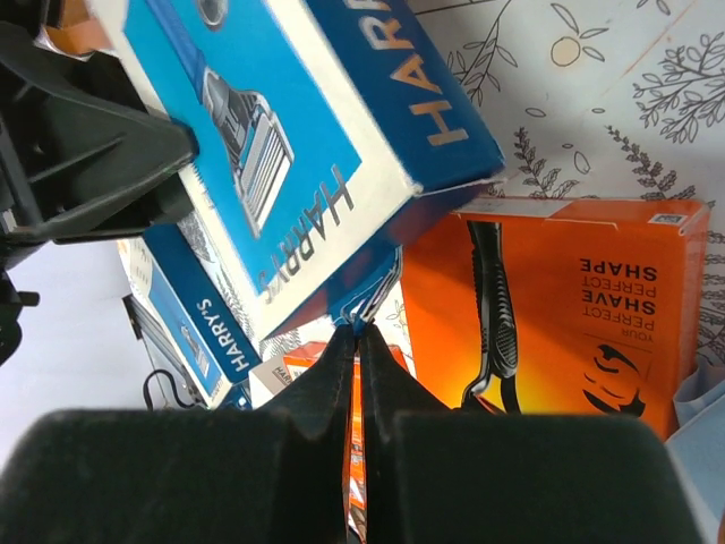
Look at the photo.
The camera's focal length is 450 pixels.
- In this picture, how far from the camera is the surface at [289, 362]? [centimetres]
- 30.2 cm
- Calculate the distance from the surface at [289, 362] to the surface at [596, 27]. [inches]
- 9.8 in
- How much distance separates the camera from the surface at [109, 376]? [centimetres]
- 80.4 cm
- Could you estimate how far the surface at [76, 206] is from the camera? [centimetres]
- 19.8 cm
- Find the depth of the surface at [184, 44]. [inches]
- 6.2 in
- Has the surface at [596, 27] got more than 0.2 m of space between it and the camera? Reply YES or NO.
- NO
